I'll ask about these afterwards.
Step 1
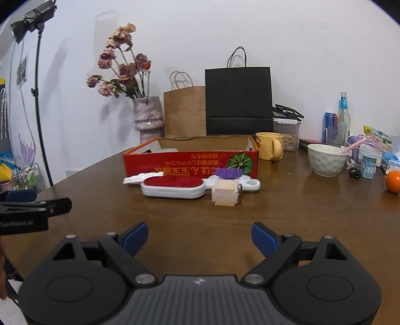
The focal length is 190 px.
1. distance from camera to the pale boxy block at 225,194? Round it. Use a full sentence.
The range from the camera to the pale boxy block at 225,194 is 31 centimeters.
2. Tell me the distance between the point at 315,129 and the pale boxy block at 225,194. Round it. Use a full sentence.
The point at 315,129 and the pale boxy block at 225,194 sit about 65 centimeters from each other.
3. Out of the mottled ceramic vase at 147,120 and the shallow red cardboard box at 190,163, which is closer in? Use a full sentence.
Between the mottled ceramic vase at 147,120 and the shallow red cardboard box at 190,163, the one more in the foreground is the shallow red cardboard box.
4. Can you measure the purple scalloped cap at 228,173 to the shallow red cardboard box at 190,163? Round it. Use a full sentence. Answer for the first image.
The 3D distance between the purple scalloped cap at 228,173 and the shallow red cardboard box at 190,163 comes to 10 centimeters.
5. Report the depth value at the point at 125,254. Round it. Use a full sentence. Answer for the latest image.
Looking through the camera, the point at 125,254 is about 7 centimeters away.
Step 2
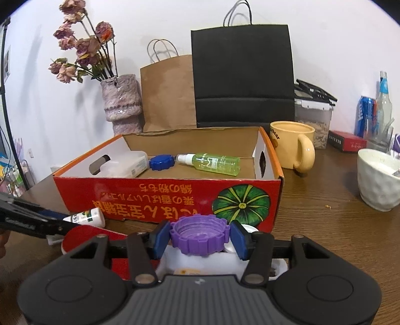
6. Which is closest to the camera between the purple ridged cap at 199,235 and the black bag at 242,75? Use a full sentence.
In the depth comparison of the purple ridged cap at 199,235 and the black bag at 242,75, the closer one is the purple ridged cap.
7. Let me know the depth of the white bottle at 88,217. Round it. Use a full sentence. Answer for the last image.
Measured from the camera, the white bottle at 88,217 is 21 centimeters away.
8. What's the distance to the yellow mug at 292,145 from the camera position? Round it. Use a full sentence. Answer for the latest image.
From the lens, the yellow mug at 292,145 is about 31 centimeters away.
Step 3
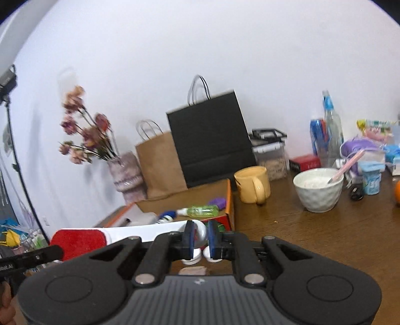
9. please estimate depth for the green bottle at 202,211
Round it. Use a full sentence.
Relative to the camera, the green bottle at 202,211 sits at a depth of 49 centimeters.
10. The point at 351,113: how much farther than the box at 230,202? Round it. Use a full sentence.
The distance from the camera to the point at 351,113 exceeds that to the box at 230,202 by 15 centimeters.
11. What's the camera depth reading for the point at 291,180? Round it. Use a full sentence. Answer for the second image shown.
The depth at the point at 291,180 is 30 centimeters.
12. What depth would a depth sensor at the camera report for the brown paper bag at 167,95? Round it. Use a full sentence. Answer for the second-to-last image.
The photo places the brown paper bag at 167,95 at a depth of 51 centimeters.
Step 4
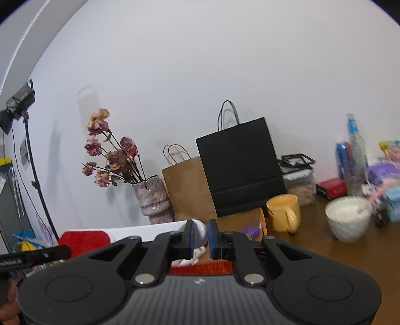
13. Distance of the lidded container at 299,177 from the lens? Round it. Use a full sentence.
The lidded container at 299,177 sits 55 centimeters from the camera.
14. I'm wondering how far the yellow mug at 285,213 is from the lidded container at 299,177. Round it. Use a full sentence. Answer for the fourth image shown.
A string stretched from the lidded container at 299,177 to the yellow mug at 285,213 would measure 16 centimeters.
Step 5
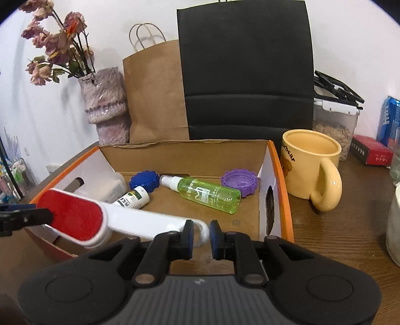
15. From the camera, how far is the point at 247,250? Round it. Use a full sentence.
Measured from the camera, the point at 247,250 is 8 centimeters away.
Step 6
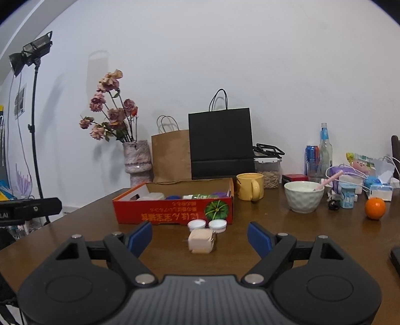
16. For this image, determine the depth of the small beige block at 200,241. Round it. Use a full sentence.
Measured from the camera, the small beige block at 200,241 is 33 centimeters away.
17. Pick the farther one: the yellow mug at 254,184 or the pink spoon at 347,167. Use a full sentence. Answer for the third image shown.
In terms of distance to the camera, between the yellow mug at 254,184 and the pink spoon at 347,167 the larger belongs to the yellow mug.
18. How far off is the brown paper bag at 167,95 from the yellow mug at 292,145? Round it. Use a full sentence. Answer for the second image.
Going straight from the yellow mug at 292,145 to the brown paper bag at 167,95 covers 39 centimeters.
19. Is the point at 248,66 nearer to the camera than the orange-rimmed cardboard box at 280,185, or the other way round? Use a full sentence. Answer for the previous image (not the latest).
Between the orange-rimmed cardboard box at 280,185 and the point at 248,66, the one closer to the camera is the orange-rimmed cardboard box at 280,185.
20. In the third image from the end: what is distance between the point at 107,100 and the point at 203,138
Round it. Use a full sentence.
A straight line from the point at 107,100 to the point at 203,138 would be 62 centimeters long.
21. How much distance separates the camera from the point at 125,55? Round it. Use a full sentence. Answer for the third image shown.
Looking through the camera, the point at 125,55 is about 67 centimeters away.
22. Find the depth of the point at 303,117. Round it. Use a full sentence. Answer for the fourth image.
The point at 303,117 appears at a camera distance of 59 centimeters.
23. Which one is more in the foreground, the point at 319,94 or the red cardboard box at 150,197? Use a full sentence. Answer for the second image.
Comparing the point at 319,94 with the red cardboard box at 150,197, the nearer to the camera is the red cardboard box at 150,197.
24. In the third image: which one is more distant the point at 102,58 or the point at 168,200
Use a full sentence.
Between the point at 102,58 and the point at 168,200, the greater distance from the camera belongs to the point at 102,58.
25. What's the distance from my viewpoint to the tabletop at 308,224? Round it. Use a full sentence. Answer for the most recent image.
The tabletop at 308,224 sits 38 centimeters from the camera.
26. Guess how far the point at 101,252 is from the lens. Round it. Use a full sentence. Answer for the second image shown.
Measured from the camera, the point at 101,252 is 7 centimeters away.
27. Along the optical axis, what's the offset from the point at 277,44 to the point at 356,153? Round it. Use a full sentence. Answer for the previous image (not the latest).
Measured from the camera, the point at 356,153 sits behind the point at 277,44 by 8 centimeters.
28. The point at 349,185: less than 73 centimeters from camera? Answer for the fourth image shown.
yes
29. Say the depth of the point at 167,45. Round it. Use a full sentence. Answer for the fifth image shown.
From where the picture was taken, the point at 167,45 is about 34 centimeters away.
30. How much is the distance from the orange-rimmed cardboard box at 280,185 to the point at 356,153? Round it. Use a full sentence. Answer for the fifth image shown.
distance from the orange-rimmed cardboard box at 280,185 to the point at 356,153 is roughly 33 centimeters
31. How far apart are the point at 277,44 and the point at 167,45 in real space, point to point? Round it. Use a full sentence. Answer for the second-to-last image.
The actual distance between the point at 277,44 and the point at 167,45 is close to 25 centimeters.
